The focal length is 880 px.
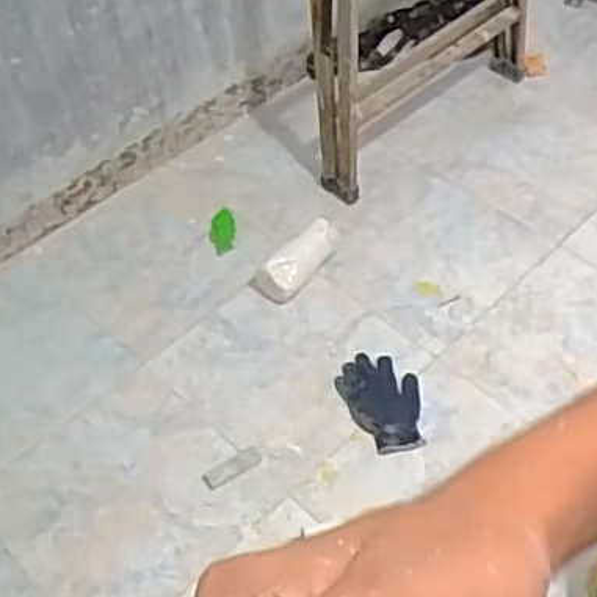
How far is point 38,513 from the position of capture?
1544 mm

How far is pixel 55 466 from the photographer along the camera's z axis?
1.601 metres

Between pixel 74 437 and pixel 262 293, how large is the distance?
48.4 cm

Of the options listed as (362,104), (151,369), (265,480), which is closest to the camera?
(265,480)

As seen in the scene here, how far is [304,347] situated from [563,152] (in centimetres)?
85.0

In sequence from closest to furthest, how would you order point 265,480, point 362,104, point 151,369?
point 265,480 → point 151,369 → point 362,104

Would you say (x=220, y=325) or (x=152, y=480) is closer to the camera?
(x=152, y=480)

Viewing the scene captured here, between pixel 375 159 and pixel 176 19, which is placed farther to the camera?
pixel 375 159

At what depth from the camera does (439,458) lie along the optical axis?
1.557 m

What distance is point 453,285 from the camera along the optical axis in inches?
71.77

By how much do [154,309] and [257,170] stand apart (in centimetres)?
46.4

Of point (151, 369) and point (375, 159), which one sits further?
point (375, 159)

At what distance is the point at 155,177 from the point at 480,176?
29.89 inches

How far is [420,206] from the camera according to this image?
6.557 feet

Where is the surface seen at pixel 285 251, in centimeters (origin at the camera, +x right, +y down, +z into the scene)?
(-2.5, -9.5, 178.2)

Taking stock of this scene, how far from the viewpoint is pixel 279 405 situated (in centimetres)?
164.0

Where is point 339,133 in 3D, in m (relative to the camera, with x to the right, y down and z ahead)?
(0.087, -0.349, 1.866)

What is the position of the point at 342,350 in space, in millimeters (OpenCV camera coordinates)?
(86, 101, 1713)

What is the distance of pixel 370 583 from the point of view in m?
0.188

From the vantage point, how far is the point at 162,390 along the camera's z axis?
1.672 meters

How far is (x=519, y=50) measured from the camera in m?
2.225

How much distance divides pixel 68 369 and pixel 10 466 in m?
0.228

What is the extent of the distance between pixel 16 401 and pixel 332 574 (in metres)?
1.620
